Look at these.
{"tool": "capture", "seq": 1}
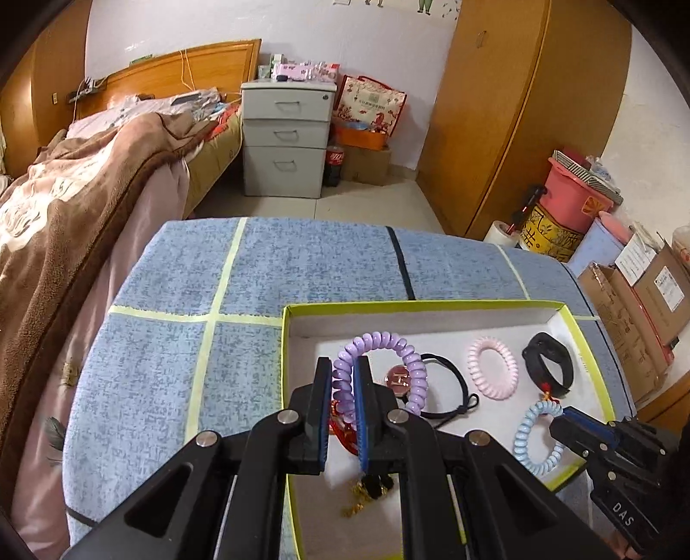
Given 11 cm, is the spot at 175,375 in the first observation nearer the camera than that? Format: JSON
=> {"result": false}
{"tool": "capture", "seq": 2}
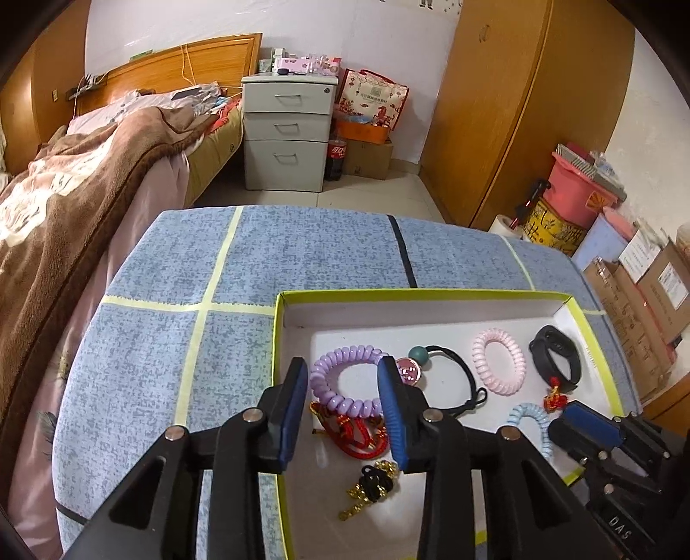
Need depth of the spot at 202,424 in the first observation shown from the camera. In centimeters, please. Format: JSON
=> {"result_cm": 12.9}
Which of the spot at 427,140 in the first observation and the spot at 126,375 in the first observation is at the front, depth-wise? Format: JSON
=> {"result": "spot at 126,375 in the first observation"}
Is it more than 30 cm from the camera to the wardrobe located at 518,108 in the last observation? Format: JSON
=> {"result": true}
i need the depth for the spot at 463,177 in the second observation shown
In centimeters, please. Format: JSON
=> {"result_cm": 100.8}
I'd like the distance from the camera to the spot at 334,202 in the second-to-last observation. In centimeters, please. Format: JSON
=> {"result_cm": 126.2}
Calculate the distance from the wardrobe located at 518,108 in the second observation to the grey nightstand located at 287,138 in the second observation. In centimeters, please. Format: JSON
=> {"result_cm": 94.0}
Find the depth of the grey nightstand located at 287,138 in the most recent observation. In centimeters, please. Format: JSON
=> {"result_cm": 99.7}
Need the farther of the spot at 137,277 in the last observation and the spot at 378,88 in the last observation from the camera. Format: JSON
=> {"result": "spot at 378,88 in the last observation"}
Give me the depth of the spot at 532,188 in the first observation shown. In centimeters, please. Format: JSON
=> {"result_cm": 78.5}
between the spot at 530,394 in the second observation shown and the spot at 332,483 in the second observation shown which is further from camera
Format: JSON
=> {"result": "spot at 530,394 in the second observation shown"}
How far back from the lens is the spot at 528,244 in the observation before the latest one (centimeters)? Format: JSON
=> {"result_cm": 87.4}
